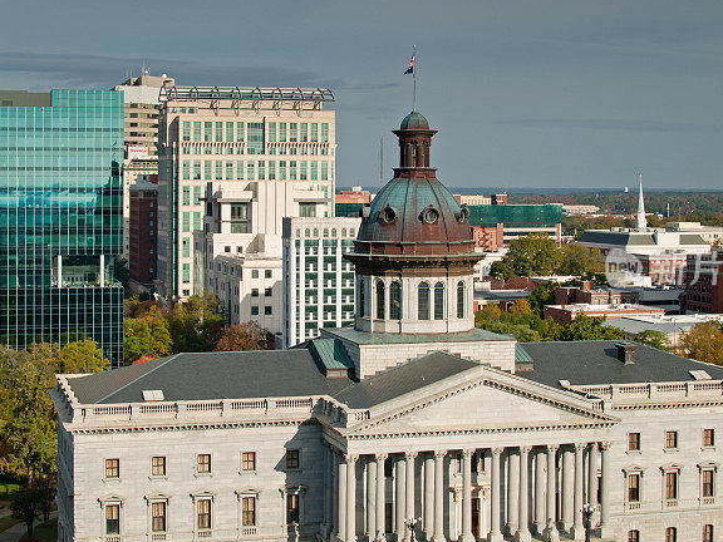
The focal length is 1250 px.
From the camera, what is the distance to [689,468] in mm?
77409

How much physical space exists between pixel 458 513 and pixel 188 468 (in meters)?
15.4

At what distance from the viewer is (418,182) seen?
79.1 meters

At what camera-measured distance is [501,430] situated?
7035 cm

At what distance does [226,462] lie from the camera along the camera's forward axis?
233 ft

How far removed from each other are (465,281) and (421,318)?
12.3ft

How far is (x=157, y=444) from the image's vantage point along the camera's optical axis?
69.9m

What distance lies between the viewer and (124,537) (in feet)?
228

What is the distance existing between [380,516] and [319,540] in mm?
4786

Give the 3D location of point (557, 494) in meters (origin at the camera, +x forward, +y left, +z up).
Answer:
(73.99, -11.61, -13.24)

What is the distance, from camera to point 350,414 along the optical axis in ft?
221

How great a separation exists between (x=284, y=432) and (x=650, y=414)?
22.7 meters

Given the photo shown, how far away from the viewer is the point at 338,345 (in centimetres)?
7899

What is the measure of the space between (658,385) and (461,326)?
12567 millimetres

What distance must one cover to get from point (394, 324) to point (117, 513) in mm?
20178

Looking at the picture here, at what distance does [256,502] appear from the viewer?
234 ft

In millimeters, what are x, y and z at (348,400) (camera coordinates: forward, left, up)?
(71544, 750, -7405)

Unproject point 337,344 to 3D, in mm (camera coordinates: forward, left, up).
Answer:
(79174, 1542, -4632)
